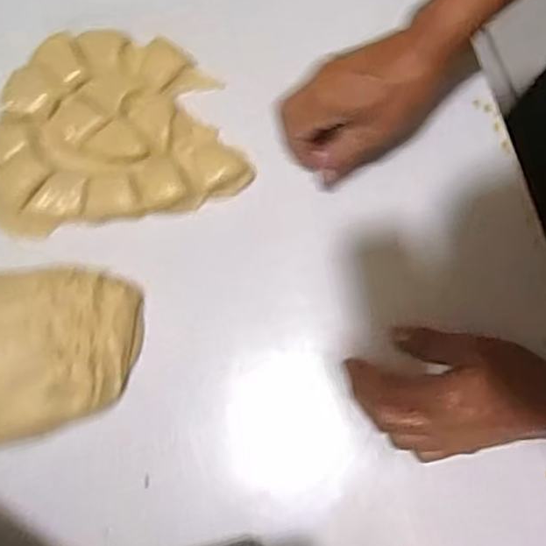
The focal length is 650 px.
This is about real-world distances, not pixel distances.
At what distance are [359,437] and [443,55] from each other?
32.0 cm

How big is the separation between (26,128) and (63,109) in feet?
0.115

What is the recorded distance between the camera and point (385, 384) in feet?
1.592

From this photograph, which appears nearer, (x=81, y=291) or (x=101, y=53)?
(x=81, y=291)

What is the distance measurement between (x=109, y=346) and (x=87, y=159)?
0.166m

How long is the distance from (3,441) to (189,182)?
247 millimetres

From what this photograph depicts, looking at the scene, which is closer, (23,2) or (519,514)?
(519,514)

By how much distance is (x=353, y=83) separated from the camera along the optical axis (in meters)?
0.473

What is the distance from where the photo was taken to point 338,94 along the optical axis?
1.578 ft

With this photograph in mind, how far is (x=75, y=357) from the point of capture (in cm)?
51.6

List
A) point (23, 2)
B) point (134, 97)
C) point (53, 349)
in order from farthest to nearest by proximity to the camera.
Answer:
1. point (23, 2)
2. point (134, 97)
3. point (53, 349)

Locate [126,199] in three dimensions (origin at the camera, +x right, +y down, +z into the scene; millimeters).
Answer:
(-122, -65, 560)

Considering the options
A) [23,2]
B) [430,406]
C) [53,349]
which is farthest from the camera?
[23,2]

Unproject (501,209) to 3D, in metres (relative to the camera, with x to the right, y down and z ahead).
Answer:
(0.198, -0.055, 0.540)

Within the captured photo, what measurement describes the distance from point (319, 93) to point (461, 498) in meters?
0.339

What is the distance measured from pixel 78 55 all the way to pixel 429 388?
0.421 metres

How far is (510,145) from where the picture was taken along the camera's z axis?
0.551 m

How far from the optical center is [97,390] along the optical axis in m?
0.527

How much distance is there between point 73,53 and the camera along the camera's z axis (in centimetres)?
59.0

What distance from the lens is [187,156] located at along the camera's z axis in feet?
1.848

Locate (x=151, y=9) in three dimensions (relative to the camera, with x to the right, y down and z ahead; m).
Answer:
(-0.135, -0.299, 0.720)

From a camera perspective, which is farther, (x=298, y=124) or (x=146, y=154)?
(x=146, y=154)

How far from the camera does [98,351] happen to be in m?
0.522
